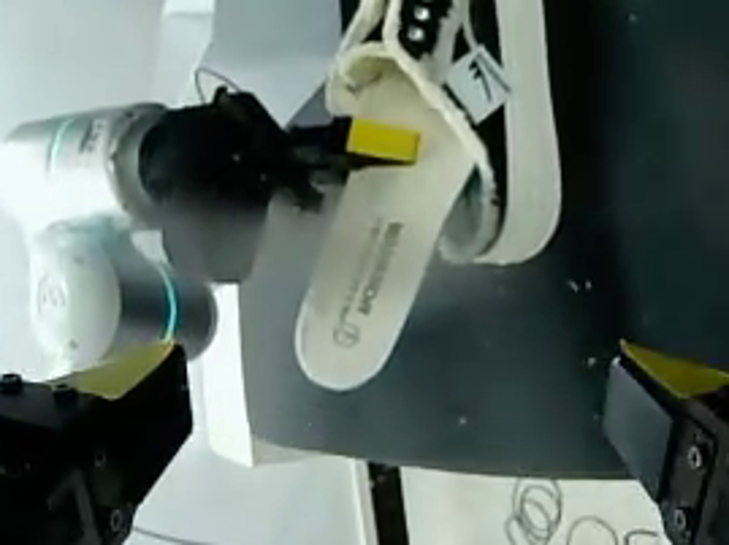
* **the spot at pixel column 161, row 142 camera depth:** 362 millimeters
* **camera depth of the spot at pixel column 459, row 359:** 393 millimeters
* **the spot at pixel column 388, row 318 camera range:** 299 millimeters
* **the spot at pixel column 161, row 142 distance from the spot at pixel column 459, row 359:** 250 millimeters
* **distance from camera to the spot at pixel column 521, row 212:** 299 millimeters
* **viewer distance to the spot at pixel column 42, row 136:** 420 millimeters
